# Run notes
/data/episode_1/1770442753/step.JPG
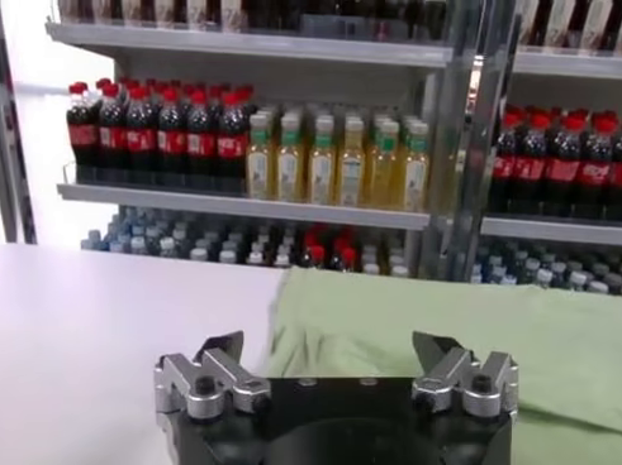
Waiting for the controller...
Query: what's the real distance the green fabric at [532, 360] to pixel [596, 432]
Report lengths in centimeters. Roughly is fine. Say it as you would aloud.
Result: Eight centimetres.
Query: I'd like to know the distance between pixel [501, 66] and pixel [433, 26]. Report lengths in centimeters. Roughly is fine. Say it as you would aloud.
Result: Twenty-two centimetres.
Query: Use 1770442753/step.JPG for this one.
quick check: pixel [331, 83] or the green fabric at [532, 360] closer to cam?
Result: The green fabric at [532, 360].
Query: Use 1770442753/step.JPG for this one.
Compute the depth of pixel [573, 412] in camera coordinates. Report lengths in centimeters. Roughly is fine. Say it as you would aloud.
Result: Thirty centimetres.
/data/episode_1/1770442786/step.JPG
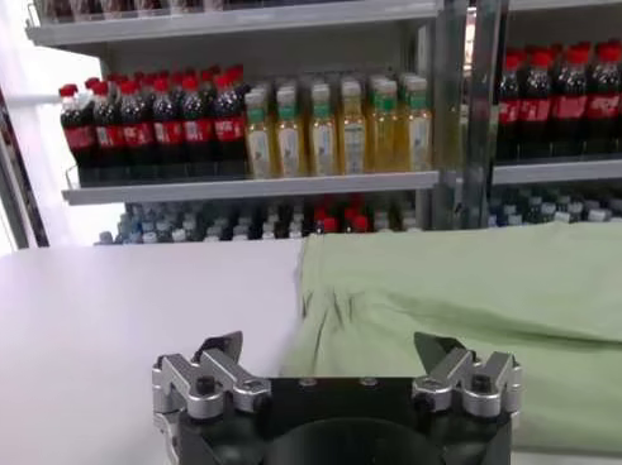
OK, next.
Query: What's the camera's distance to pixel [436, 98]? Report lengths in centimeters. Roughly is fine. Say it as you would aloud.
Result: Ninety-two centimetres.
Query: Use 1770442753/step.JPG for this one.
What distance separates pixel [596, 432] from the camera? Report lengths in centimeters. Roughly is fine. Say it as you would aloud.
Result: Twenty-eight centimetres.
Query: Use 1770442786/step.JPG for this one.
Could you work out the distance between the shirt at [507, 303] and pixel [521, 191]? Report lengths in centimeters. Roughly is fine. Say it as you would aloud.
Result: Ninety-six centimetres.
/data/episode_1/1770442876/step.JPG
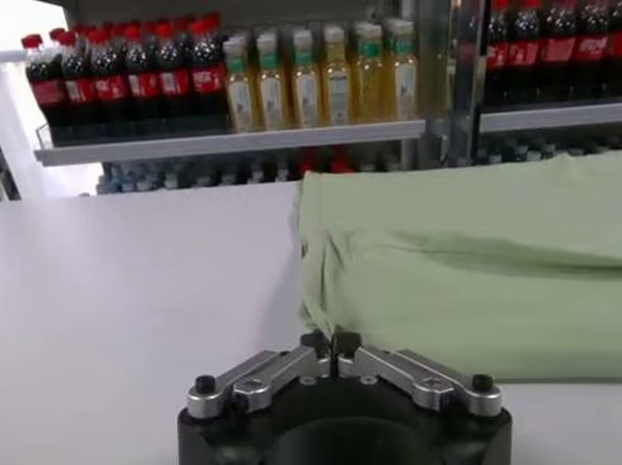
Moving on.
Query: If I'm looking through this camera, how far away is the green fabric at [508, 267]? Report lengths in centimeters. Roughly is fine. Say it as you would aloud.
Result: Twenty-nine centimetres.
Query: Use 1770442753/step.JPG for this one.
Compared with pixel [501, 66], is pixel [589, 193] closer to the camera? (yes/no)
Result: No.
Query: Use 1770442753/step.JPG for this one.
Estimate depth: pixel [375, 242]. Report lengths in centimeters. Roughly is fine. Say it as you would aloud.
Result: One hundred nineteen centimetres.
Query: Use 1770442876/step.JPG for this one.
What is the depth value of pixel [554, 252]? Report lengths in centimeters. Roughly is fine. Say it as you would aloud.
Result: Twenty-nine centimetres.
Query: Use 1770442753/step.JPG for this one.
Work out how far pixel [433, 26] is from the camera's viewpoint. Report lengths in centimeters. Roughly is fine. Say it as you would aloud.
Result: Ninety centimetres.
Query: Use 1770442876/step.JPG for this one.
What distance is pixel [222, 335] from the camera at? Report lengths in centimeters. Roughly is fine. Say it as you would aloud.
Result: Twenty-five centimetres.
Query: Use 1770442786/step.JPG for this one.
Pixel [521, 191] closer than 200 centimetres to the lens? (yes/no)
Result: Yes.
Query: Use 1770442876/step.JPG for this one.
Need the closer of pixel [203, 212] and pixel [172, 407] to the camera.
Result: Pixel [172, 407].
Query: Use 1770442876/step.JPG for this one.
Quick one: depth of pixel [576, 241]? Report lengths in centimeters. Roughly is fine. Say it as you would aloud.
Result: Thirty-one centimetres.
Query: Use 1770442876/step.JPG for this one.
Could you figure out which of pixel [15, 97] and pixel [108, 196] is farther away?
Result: Pixel [15, 97].
